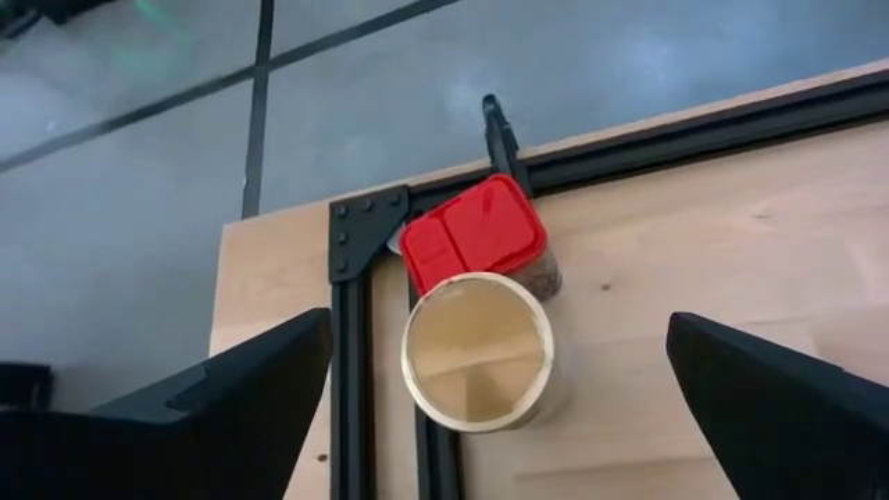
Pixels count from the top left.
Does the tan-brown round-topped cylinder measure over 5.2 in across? No.
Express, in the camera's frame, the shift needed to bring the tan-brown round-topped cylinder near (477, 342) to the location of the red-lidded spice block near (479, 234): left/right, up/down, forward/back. Right 0.2 in, up 1.7 in and forward 1.7 in.
